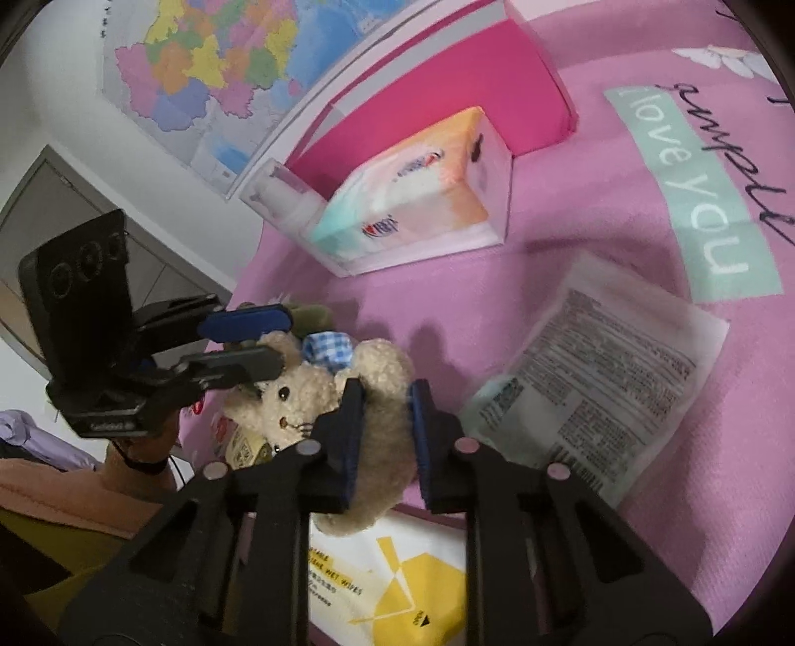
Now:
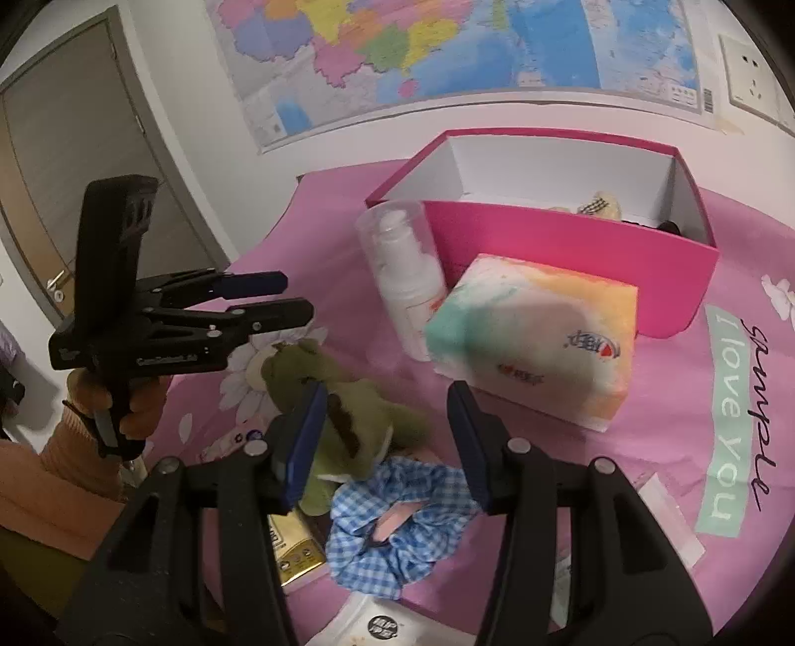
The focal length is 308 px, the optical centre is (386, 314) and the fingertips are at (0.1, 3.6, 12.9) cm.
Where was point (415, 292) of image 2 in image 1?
[296, 219]
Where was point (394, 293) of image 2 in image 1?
[286, 229]
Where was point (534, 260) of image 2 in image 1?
[390, 145]
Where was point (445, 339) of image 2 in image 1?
[324, 237]
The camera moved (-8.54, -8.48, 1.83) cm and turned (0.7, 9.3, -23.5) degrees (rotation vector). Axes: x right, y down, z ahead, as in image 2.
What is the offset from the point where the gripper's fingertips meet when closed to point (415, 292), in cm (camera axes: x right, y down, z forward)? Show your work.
Match in image 1: (296, 219)
Lens distortion: small
With the camera's turn undone = (296, 219) rotated by (-0.7, -9.3, 23.5) degrees = (289, 179)
Disparity in x = 289 - 415 = -126 px
Pixels from centre = 289 - 386 = -97 px
Depth = (focal length * move right - pixels from centre * move ahead) / disparity = (308 * (-8.54) - (-97) * 1.83) / (-126) = (-2630.32 - (-177.51)) / (-126) = -2452.81 / (-126) = 19.5 cm
Right of the camera = (x - centre x) * depth / focal length = (415 - 386) * 19.5 / 308 = 1.8 cm
Down from the camera = (y - centre y) * depth / focal length = (292 - 314) * 19.5 / 308 = -1.4 cm
From the fingertips = (right, down, depth) - fingertips = (1.8, -1.4, 19.5) - (0.1, 3.6, 12.9) = (1.7, -5.0, 6.6) cm
Would closing now pinch that exact spot? no
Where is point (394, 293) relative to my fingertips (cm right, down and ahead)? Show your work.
Match in image 1: (286, 229)
Lens distortion: small
With the camera's turn undone = (286, 229) rotated by (-0.7, -9.3, 23.5) degrees = (274, 183)
Disparity in x = 274 - 394 = -120 px
Pixels from centre = 274 - 386 = -112 px
Depth = (focal length * move right - pixels from centre * move ahead) / disparity = (308 * (-8.54) - (-112) * 1.83) / (-120) = (-2630.32 - (-204.96)) / (-120) = -2425.36 / (-120) = 20.2 cm
Right of the camera = (x - centre x) * depth / focal length = (394 - 386) * 20.2 / 308 = 0.5 cm
Down from the camera = (y - centre y) * depth / focal length = (293 - 314) * 20.2 / 308 = -1.4 cm
From the fingertips = (right, down, depth) - fingertips = (0.5, -1.4, 20.2) - (0.1, 3.6, 12.9) = (0.4, -5.0, 7.3) cm
Would closing now pinch that exact spot? no
